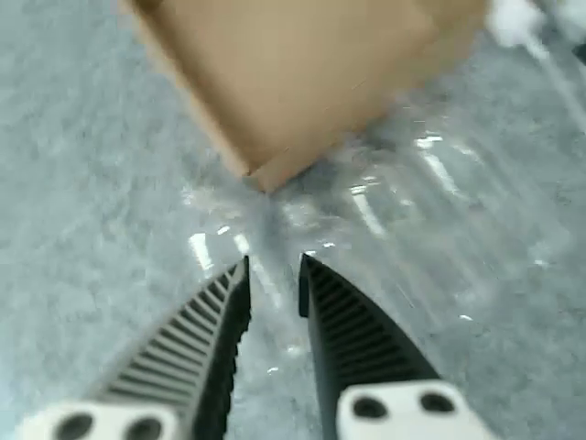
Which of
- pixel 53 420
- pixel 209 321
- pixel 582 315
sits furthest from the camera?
pixel 582 315

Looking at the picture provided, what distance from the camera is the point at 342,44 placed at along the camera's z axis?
0.831 feet

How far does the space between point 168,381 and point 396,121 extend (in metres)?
0.195

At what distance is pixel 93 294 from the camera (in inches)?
10.13

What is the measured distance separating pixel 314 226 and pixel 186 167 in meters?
0.089

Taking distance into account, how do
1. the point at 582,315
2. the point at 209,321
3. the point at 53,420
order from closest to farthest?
the point at 53,420 < the point at 209,321 < the point at 582,315

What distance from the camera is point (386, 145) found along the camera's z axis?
0.234 metres

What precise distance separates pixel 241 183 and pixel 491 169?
141mm

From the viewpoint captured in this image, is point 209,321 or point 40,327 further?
point 40,327

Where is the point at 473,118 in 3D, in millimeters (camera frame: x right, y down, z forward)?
(99, -58, 228)

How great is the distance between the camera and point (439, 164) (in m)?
0.228

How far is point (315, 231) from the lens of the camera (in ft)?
0.779

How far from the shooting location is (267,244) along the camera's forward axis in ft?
0.793

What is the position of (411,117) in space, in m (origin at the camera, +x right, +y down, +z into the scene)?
(0.067, -0.060, 0.234)

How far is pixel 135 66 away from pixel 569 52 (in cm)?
25.8

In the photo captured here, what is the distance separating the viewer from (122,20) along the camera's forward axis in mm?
282

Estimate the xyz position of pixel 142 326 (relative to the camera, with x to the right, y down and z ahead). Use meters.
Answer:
(-0.091, 0.061, 0.250)

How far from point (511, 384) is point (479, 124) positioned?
13.8 centimetres

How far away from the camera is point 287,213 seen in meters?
0.242

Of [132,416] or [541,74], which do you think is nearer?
[132,416]

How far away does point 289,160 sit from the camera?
229 millimetres

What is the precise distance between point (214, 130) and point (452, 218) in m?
0.146

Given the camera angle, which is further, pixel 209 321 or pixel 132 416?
pixel 209 321
